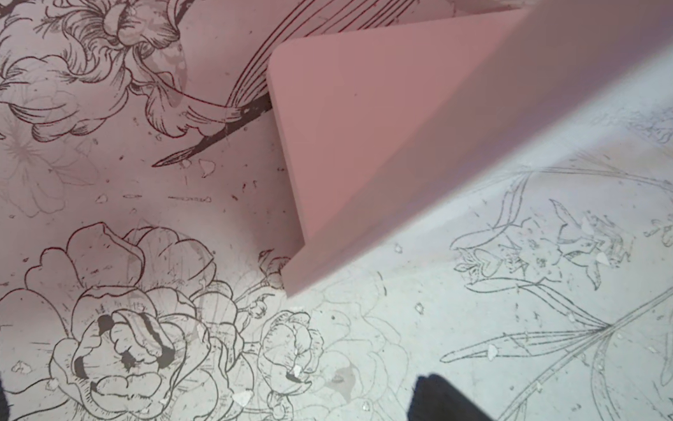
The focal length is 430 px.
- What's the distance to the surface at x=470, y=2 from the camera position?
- 9.1 in
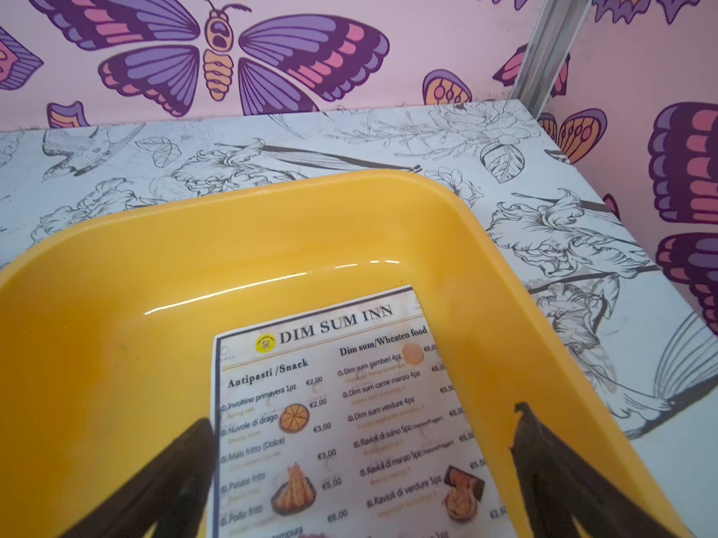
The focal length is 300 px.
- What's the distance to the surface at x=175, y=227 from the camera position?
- 7.0 in
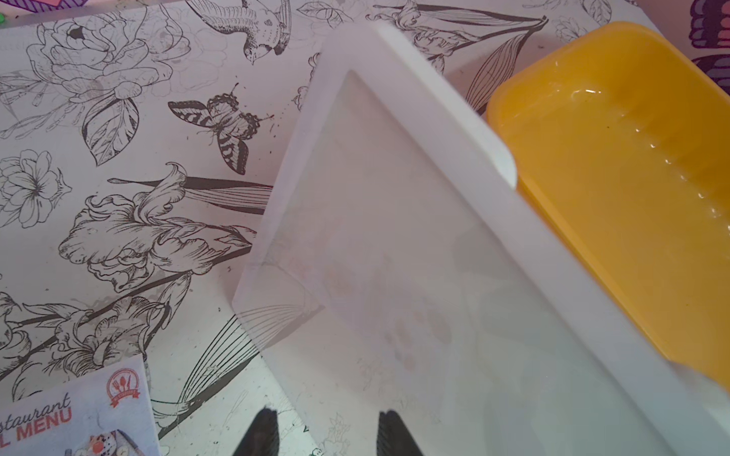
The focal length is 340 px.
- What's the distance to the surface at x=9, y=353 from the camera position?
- 8.1 in
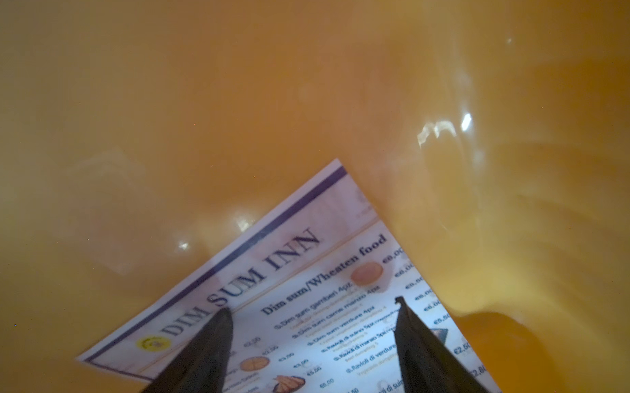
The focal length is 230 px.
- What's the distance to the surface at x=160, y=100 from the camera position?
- 2.2 in
